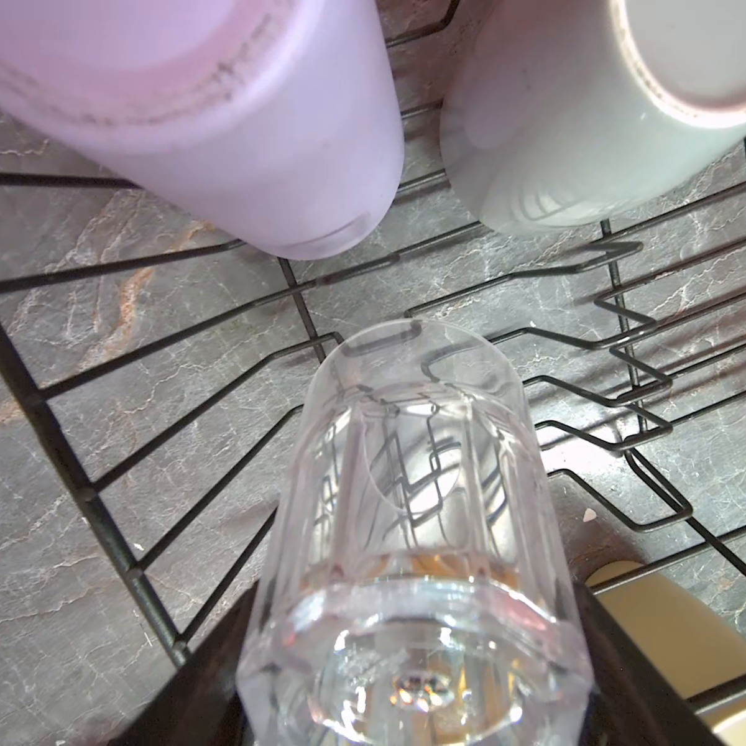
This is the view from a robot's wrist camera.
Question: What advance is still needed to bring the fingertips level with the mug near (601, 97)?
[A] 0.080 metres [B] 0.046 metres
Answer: B

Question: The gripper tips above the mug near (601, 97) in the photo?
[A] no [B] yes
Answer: A

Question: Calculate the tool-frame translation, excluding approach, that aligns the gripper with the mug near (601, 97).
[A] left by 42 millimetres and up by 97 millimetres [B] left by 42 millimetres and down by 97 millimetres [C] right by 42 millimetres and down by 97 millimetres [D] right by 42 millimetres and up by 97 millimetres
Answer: D

